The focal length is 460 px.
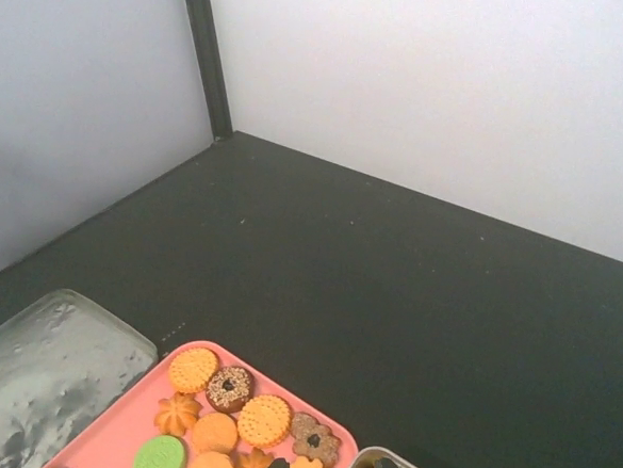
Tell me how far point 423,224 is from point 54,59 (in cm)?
55.3

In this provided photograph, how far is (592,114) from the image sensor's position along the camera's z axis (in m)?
0.49

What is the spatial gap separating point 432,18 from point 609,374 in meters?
0.43

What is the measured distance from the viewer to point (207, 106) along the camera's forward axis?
2.865 ft

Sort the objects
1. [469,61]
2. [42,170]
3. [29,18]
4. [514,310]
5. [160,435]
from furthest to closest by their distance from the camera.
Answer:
[42,170], [29,18], [469,61], [514,310], [160,435]

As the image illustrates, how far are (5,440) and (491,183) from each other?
23.63 inches

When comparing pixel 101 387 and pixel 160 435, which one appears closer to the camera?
pixel 160 435

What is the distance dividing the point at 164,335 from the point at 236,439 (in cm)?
15.1

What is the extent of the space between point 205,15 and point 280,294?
50.8 cm

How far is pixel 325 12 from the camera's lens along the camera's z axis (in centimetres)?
62.6

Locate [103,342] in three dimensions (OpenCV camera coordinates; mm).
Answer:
(-218, 114, 490)

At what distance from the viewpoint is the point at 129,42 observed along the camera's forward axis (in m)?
0.71

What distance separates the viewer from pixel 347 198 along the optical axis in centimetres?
67.4

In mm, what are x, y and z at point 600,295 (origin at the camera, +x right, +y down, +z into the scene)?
(326, 70, 508)

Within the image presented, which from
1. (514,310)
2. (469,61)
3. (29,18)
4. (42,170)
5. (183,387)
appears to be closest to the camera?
(183,387)

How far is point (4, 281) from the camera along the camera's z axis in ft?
1.88

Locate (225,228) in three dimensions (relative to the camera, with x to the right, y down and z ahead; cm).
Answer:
(-11.7, -0.7, 63.3)

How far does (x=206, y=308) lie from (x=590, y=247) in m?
0.48

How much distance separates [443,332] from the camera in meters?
0.48

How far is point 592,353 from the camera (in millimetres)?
452

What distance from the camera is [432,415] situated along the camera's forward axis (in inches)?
16.28
